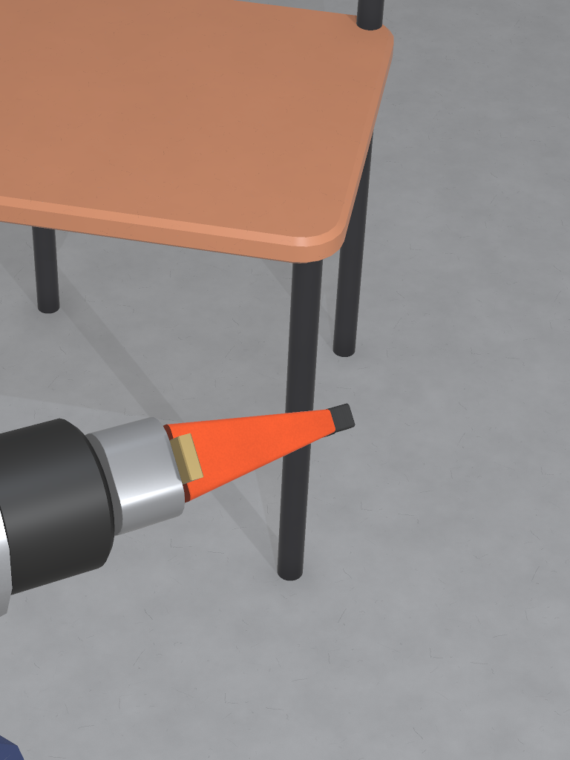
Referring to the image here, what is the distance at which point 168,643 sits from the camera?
1.828 m

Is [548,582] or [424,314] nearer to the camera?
[548,582]

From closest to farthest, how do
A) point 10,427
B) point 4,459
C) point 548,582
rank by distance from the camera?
point 4,459 → point 548,582 → point 10,427

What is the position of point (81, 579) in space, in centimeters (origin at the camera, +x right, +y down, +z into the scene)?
(-21.9, 21.4, 189.0)

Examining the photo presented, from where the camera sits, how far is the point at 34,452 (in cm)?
68.1

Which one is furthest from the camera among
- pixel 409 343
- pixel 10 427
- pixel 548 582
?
pixel 409 343

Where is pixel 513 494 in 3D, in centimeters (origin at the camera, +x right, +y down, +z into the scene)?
(26.1, 13.1, 201.1)

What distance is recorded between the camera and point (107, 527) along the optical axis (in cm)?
68.7

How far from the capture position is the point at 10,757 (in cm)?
50.0

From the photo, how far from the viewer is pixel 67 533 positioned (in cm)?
67.8

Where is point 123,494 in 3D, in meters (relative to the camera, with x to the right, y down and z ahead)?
(-0.063, 0.045, 0.683)

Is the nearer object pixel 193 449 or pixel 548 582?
pixel 193 449

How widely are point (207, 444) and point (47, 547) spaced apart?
3.20 inches

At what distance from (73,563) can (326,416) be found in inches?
5.21

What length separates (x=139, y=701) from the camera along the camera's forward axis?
1770mm

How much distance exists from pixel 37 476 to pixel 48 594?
1223 mm

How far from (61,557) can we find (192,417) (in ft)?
4.616

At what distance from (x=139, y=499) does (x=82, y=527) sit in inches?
0.97

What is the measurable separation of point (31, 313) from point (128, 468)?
1.563 m

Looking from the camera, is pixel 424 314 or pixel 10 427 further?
pixel 424 314

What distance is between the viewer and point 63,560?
68.4 centimetres

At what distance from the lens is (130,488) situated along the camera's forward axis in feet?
2.247

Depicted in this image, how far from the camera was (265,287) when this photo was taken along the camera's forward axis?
2280mm
